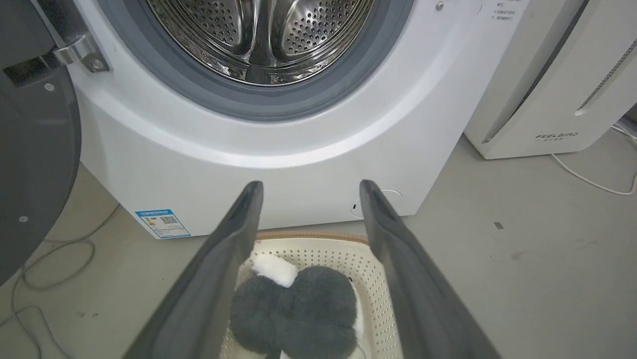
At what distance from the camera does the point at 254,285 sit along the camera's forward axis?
40.8cm

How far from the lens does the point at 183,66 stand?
0.328 meters

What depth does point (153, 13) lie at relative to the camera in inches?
12.48

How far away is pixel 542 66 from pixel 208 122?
738 millimetres

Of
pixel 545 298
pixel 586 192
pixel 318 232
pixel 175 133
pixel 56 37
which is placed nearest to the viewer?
pixel 56 37

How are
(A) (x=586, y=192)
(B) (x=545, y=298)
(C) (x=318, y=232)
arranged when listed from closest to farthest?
(C) (x=318, y=232) → (B) (x=545, y=298) → (A) (x=586, y=192)

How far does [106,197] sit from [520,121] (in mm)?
1152

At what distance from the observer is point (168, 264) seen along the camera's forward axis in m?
0.539

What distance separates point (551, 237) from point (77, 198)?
1.267 m

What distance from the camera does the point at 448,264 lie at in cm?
53.7

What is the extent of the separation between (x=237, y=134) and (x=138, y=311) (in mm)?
421

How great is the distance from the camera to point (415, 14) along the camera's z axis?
0.281 m

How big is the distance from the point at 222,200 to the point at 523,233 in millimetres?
713

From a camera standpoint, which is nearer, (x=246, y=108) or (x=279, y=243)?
(x=246, y=108)

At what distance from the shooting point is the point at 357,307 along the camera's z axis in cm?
38.8

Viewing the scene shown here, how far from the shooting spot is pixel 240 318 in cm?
38.0

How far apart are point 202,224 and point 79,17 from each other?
1.273 feet

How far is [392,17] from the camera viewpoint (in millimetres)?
280

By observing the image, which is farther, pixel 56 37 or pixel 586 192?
pixel 586 192

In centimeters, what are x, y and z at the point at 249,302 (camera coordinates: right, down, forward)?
(-10.8, 20.7, 39.1)

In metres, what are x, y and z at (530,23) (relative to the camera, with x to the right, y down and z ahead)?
(0.498, -0.351, 0.533)

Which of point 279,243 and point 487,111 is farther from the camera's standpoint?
point 487,111

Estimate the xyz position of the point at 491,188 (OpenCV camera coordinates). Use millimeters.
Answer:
(503, 42, 685)
